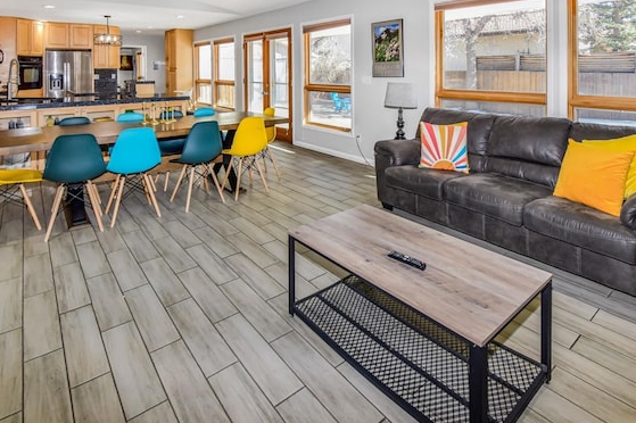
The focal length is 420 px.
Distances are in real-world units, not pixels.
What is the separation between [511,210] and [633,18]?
6.77 ft

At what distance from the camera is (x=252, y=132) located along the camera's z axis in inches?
173

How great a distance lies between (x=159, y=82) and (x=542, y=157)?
1058 centimetres

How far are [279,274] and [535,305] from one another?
5.11ft

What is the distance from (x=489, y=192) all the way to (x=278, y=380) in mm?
2071

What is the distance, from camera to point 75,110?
5.53 meters

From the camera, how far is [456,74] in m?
4.74

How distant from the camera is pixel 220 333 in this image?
2169mm

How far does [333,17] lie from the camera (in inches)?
241

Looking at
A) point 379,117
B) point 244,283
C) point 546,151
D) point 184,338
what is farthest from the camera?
point 379,117

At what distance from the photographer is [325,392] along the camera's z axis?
1764 mm

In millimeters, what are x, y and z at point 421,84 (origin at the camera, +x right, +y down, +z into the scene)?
(1262, -1548, 5024)

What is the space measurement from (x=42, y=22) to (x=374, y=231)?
8.59 metres

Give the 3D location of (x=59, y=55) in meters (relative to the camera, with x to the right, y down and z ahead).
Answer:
(-4.97, -3.01, 7.94)

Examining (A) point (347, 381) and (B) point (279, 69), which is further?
(B) point (279, 69)

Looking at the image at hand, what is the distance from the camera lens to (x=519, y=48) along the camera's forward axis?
4.14 m

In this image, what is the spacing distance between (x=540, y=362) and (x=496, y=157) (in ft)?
7.29

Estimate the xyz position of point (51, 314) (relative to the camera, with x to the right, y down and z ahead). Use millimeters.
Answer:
(-1481, 571, 2334)

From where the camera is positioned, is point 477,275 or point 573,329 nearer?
point 477,275

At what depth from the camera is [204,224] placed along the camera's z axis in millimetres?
3719

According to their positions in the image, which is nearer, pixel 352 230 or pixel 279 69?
pixel 352 230

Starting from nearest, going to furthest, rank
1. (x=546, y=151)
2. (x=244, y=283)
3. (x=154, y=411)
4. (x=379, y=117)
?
(x=154, y=411)
(x=244, y=283)
(x=546, y=151)
(x=379, y=117)

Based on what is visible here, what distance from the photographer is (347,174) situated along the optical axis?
5.53 meters
